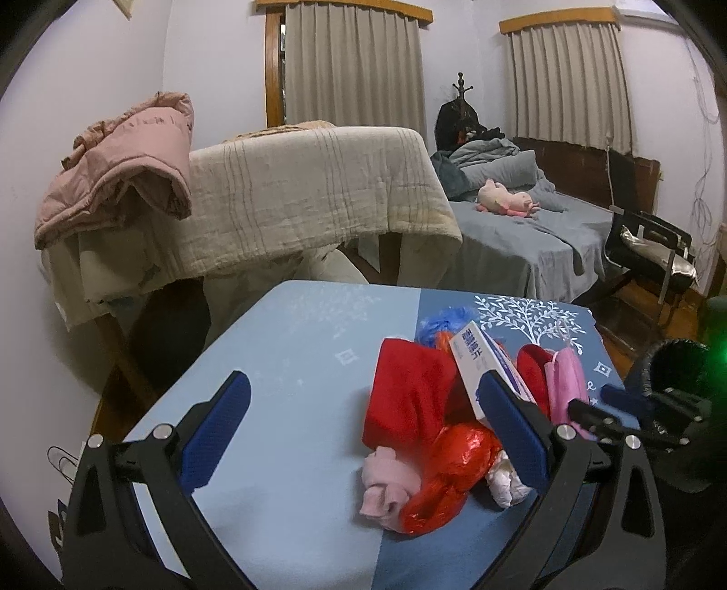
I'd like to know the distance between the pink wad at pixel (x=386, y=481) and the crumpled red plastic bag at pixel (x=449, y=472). 1.6in
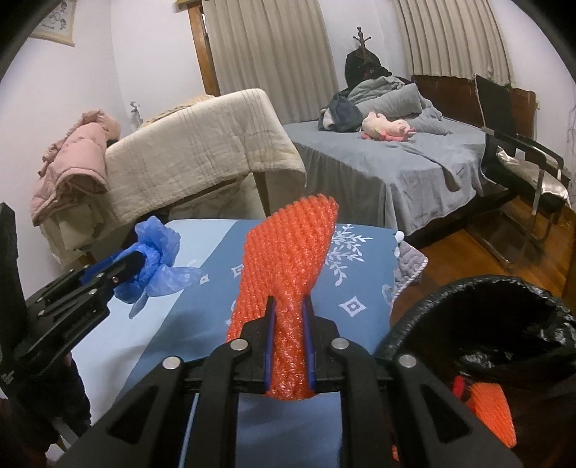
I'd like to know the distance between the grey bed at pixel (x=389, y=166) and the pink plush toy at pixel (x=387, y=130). 16.0in
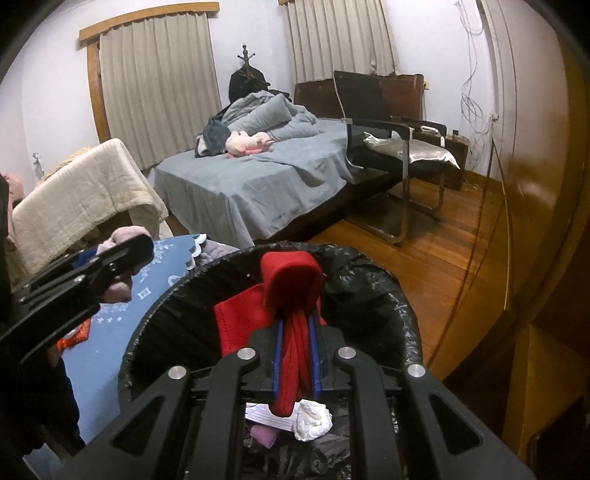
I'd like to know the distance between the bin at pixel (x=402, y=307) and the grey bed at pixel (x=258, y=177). 32.5in
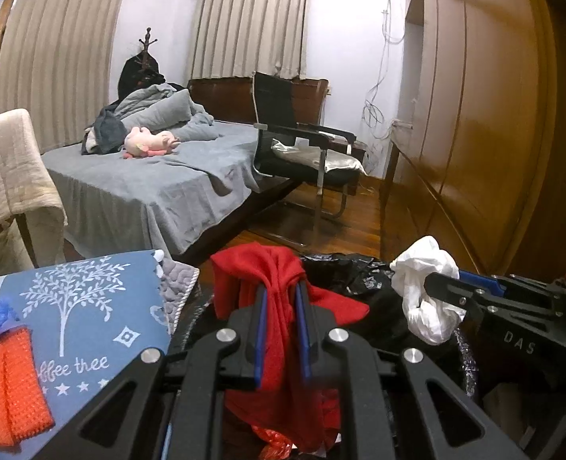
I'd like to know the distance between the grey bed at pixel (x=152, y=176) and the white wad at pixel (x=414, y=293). 35.8in
